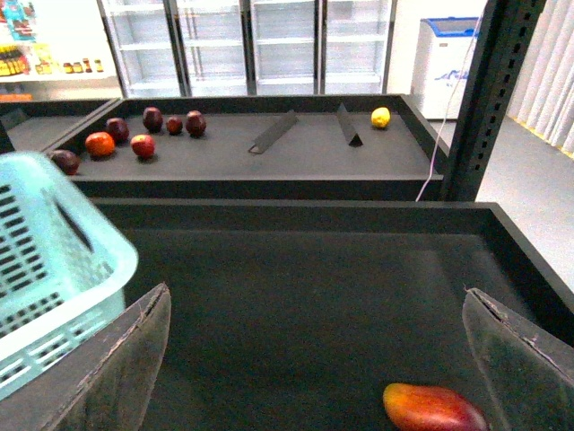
Q: I need to know: is the yellow fruit at [382, 116] nearer the camera than the elongated orange-yellow fruit at [433, 407] is? Return a boolean.
A: false
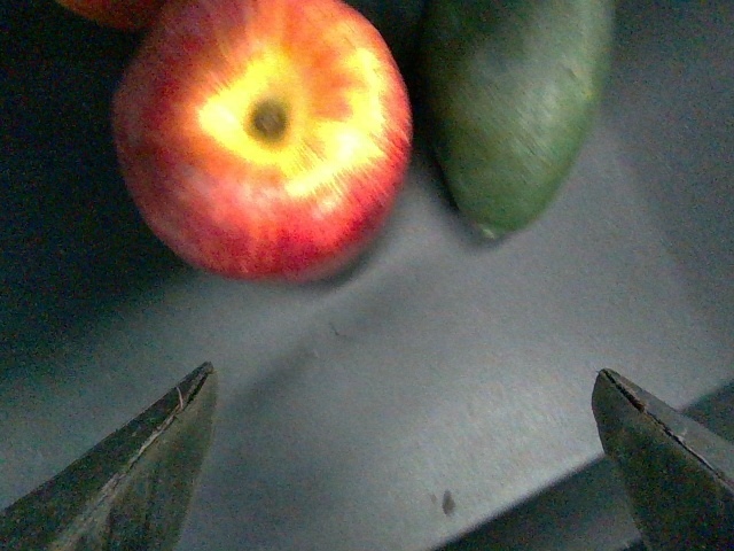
Q: I need to know: is the point at [673, 157] nearer the camera than the point at [533, 102] is? Return a boolean.
A: false
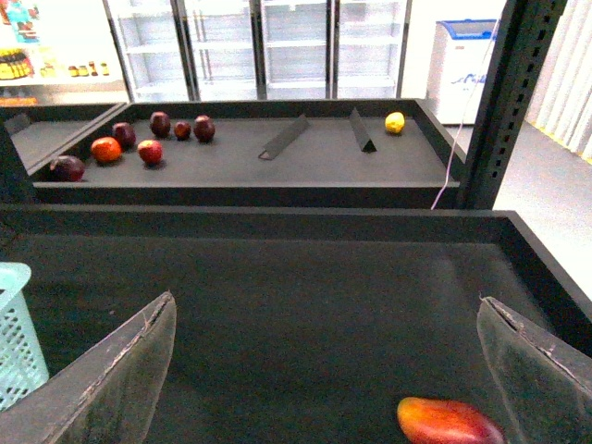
Q: I need to know: is the point at [173, 137] nearer the camera than the point at [302, 344] is? Return a boolean.
A: false
